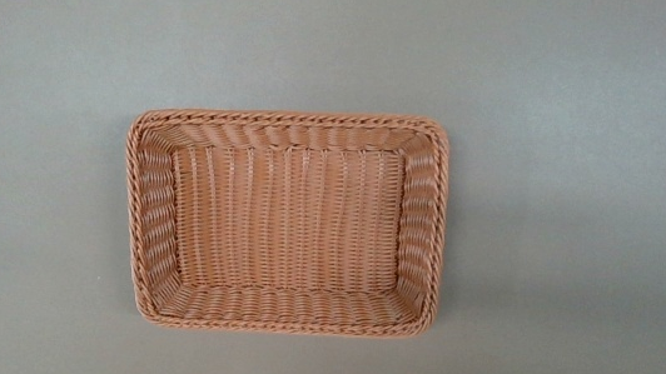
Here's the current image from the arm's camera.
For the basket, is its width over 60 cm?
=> No
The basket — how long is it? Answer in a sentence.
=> It comes to about 34.2 cm.
